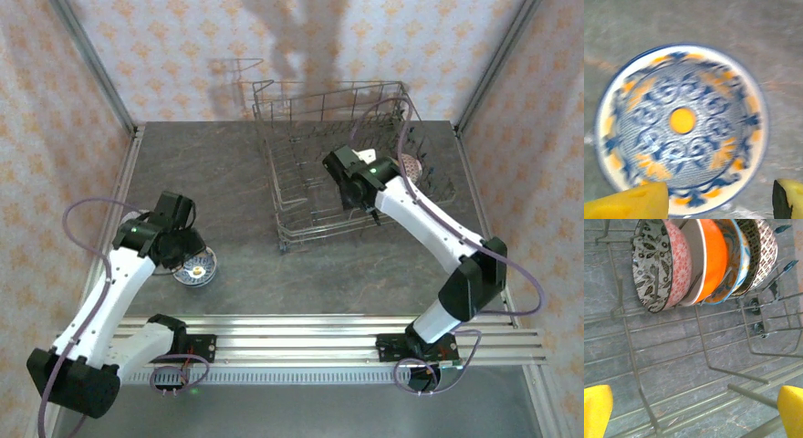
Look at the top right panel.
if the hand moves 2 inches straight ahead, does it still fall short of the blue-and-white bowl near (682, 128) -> yes
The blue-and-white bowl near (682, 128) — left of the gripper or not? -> yes
